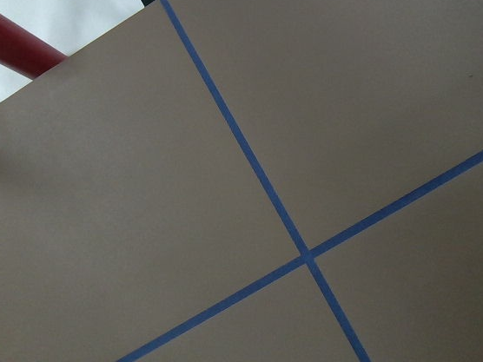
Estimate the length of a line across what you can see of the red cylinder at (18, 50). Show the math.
Actual size: about 5.9 cm
Edges: (8, 67), (30, 33)
Size in the image = sqrt((30 - 8)^2 + (67 - 33)^2) = 40 px
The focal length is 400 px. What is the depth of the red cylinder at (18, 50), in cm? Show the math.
Distance = focal length * actual size / size in the image = 400 * 5.9 / 40 = 59.0 cm
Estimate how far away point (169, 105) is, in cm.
51.8
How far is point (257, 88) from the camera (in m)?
0.498
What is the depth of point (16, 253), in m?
0.520
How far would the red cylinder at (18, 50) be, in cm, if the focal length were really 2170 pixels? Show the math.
Distance = focal length * actual size / size in the image = 2170 * 5.9 / 40 = 320.1 cm
